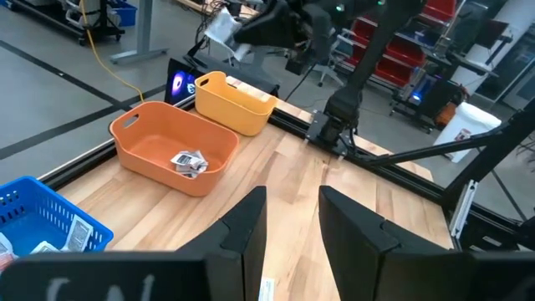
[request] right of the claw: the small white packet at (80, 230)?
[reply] No
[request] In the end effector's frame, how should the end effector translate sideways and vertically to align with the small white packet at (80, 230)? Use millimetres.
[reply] left by 249; down by 152
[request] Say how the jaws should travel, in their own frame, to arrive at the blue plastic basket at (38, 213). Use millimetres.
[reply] left by 327; down by 147; forward by 217
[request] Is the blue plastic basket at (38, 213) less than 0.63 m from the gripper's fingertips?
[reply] Yes
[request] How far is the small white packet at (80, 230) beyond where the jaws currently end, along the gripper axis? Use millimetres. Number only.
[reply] 187
